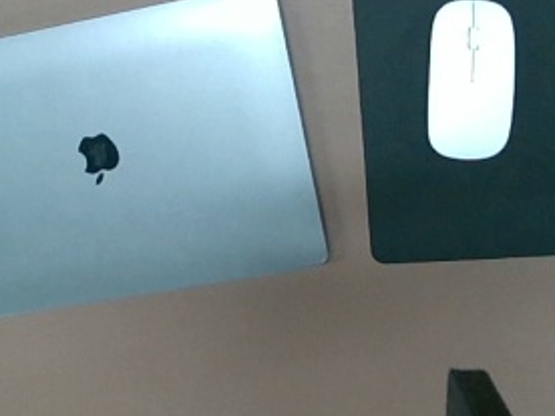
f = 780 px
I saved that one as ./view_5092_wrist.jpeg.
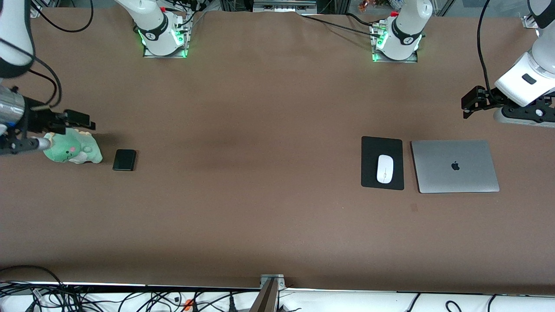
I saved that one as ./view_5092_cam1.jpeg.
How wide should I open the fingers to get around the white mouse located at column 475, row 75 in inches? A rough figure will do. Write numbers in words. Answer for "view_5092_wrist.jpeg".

two inches

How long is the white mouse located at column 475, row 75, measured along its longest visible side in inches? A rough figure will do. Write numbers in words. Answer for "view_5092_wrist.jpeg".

four inches

